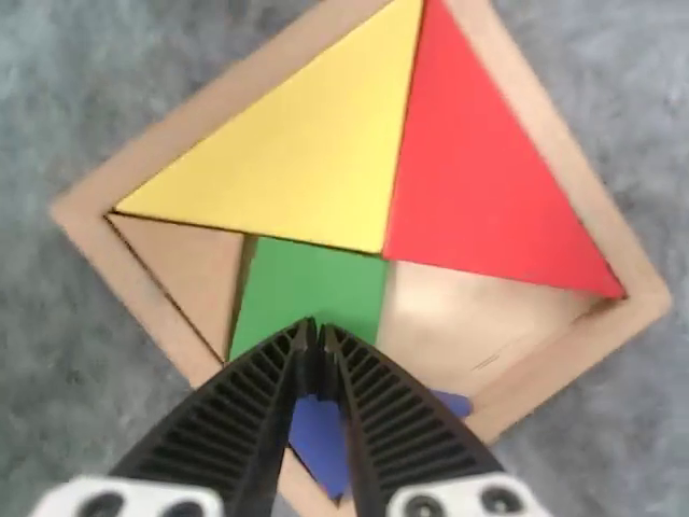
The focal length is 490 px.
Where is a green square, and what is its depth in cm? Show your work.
Pixel: (297, 280)
Edges: (243, 296), (378, 320)
Size in pixels = √((378 - 243)² + (320 - 296)²) = 137 px
Physical size ≈ 3.7 cm
Distance = focal length × physical size / size in pixels = 490 × 3.7 / 137 = 13.2 cm
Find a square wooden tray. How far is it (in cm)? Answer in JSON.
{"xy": [532, 338], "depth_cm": 14.5}
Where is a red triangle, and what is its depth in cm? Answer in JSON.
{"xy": [481, 207], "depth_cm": 13.2}
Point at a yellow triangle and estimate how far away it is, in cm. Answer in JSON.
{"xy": [299, 167], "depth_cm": 12.7}
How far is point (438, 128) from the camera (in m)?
0.13
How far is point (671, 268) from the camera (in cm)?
14.9
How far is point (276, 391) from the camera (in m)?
0.10
